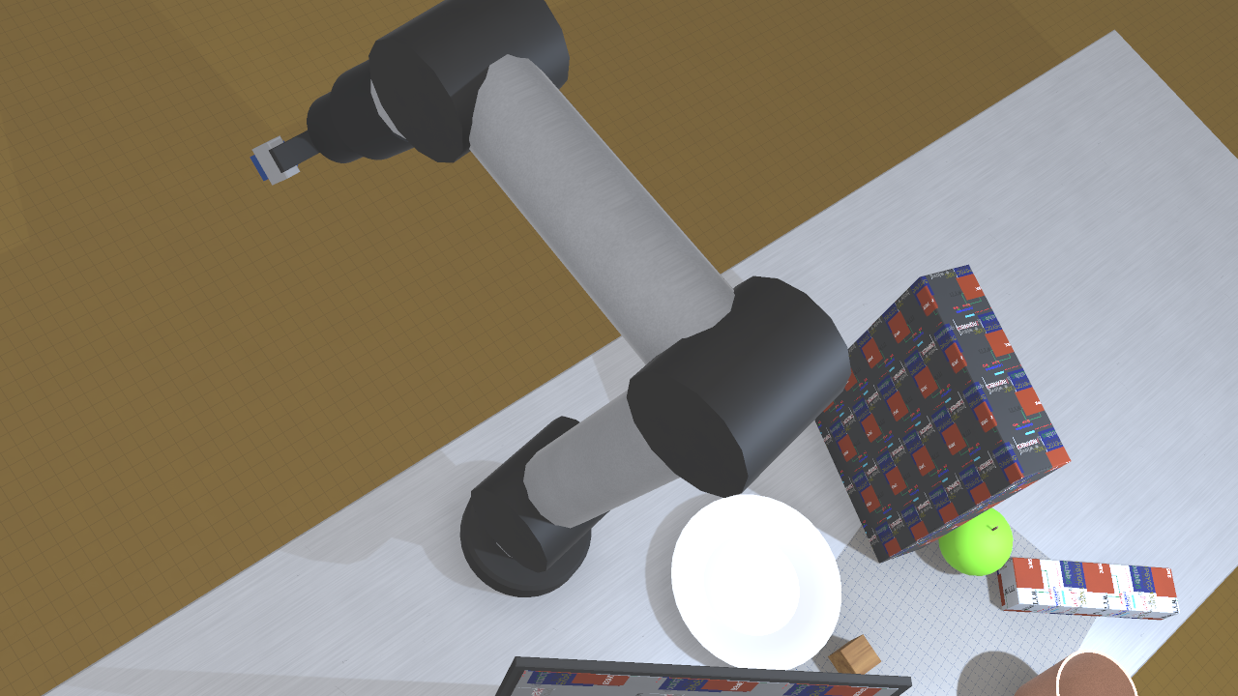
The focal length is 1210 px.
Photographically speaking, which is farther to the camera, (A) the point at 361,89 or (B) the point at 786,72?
(B) the point at 786,72

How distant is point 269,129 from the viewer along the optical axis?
215.6 cm

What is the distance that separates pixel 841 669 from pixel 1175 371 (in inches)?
24.85

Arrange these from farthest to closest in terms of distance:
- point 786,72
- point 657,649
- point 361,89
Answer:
point 786,72 → point 657,649 → point 361,89

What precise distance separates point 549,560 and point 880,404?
39.1cm

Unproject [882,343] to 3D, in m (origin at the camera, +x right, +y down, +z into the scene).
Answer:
(0.262, -0.004, 1.197)

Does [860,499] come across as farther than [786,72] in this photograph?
No

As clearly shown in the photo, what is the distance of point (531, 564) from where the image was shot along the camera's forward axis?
3.541 ft

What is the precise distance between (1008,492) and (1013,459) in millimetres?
74

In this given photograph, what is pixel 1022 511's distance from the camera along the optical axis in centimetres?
137.2

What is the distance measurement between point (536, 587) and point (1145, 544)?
2.391ft

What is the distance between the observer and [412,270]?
210.9 cm

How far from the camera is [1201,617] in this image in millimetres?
2217

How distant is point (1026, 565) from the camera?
1303 mm

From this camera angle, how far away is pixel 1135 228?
1.604 m

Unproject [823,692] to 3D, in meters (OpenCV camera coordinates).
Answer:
(0.173, 0.292, 1.020)

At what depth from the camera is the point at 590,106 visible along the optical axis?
2358mm
